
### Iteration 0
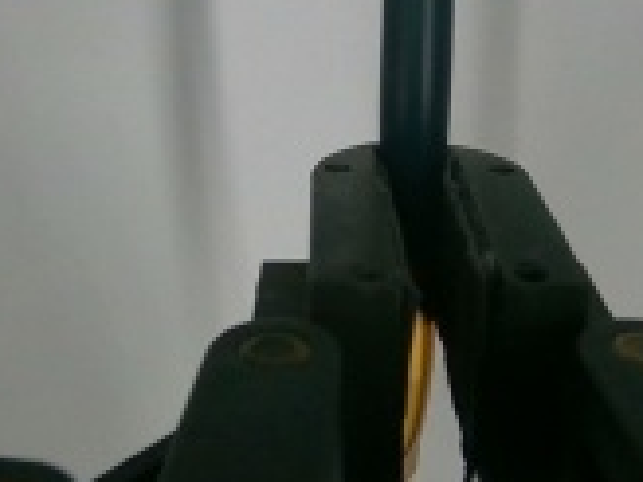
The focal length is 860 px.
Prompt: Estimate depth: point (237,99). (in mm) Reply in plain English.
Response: Point (237,99) has a depth from the camera of 173 mm.

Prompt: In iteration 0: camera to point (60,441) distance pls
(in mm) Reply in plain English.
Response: The estimated depth of point (60,441) from the camera is 203 mm.


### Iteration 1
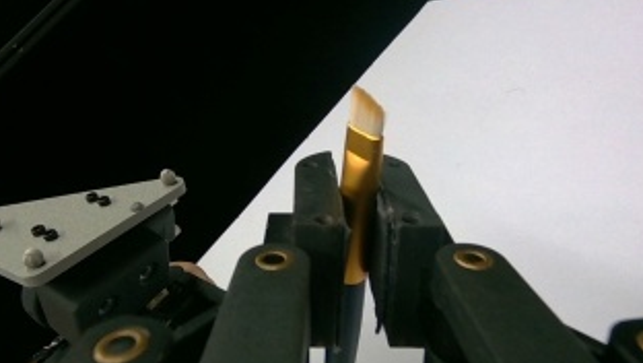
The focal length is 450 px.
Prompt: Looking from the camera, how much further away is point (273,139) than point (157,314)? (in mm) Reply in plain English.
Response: How much farther point (273,139) is than point (157,314) from the camera: 1145 mm.

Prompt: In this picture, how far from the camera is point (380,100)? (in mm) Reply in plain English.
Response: The distance from the camera to point (380,100) is 486 mm.

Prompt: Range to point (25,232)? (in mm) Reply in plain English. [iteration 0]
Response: The estimated depth of point (25,232) from the camera is 183 mm.


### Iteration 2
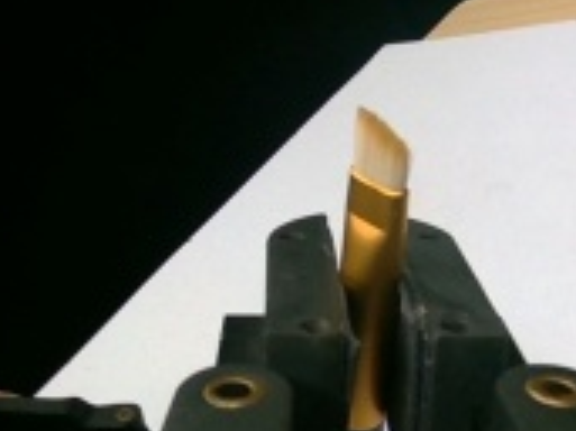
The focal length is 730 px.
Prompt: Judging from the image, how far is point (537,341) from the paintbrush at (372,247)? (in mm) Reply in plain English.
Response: Taking depth into account, point (537,341) and the paintbrush at (372,247) are 219 mm apart.

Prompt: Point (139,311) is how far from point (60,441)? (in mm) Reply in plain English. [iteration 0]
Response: Straight-line distance, point (60,441) to point (139,311): 39 mm.

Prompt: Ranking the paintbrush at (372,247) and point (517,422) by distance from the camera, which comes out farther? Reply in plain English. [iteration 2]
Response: Of the paintbrush at (372,247) and point (517,422), the one sitting further away is the paintbrush at (372,247).

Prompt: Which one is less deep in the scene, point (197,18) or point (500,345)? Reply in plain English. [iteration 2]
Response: Depth-wise, of point (197,18) and point (500,345), the nearer is point (500,345).

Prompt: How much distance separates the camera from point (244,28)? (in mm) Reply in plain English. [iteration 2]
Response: The estimated depth of point (244,28) from the camera is 1406 mm.

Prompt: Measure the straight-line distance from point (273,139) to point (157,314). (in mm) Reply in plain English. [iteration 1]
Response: Taking depth into account, point (273,139) and point (157,314) are 1162 mm apart.

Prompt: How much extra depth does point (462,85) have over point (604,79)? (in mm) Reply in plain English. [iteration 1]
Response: The range offset of point (462,85) beyond point (604,79) is 107 mm.

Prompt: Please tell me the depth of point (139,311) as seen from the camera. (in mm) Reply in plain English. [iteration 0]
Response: Point (139,311) is at a depth of 191 mm.

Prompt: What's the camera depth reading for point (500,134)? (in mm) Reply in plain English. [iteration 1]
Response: Point (500,134) is at a depth of 320 mm.

